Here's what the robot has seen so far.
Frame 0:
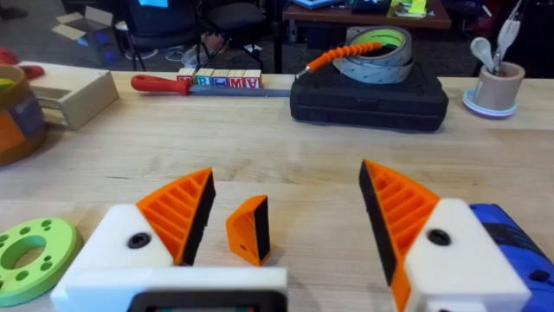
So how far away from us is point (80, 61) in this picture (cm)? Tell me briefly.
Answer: It's roughly 301 centimetres from the lens.
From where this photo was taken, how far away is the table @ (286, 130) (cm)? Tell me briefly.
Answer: Depth: 50 centimetres.
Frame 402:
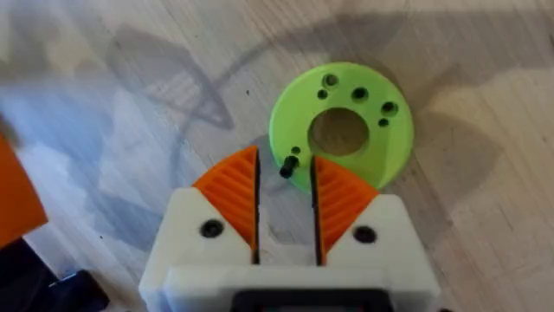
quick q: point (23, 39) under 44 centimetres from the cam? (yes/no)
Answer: yes
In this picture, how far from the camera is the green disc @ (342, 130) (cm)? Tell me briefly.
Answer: Depth: 21 centimetres.
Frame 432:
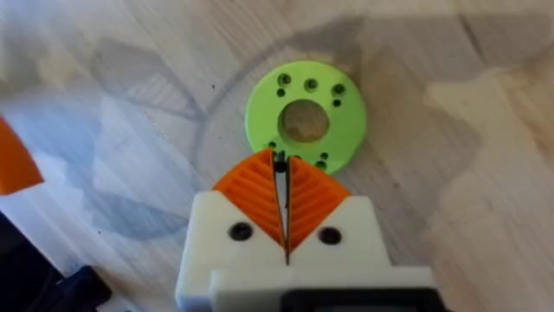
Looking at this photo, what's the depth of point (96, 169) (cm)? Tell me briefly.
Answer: Roughly 30 centimetres from the viewpoint.
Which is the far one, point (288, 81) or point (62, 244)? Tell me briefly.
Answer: My answer is point (62, 244).
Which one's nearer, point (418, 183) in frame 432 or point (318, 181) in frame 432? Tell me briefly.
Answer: Pretty sure it's point (318, 181) in frame 432.
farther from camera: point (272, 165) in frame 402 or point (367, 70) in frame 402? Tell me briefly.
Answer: The farther one is point (272, 165) in frame 402.
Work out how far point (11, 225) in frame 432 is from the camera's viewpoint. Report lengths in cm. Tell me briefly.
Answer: Close to 35 centimetres.
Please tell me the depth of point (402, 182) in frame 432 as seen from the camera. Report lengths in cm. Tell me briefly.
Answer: 25 centimetres or so.
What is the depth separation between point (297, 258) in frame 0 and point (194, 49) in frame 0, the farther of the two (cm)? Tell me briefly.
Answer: Roughly 245 centimetres.
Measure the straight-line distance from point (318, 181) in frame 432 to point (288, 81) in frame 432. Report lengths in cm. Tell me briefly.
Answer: About 9 centimetres, straight-line.
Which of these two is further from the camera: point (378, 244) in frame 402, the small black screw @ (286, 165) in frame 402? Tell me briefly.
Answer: That's the small black screw @ (286, 165) in frame 402.
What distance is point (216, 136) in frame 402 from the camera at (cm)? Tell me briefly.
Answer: 23 centimetres or so.
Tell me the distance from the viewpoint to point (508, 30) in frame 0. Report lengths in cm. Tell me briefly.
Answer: 48 centimetres or so.
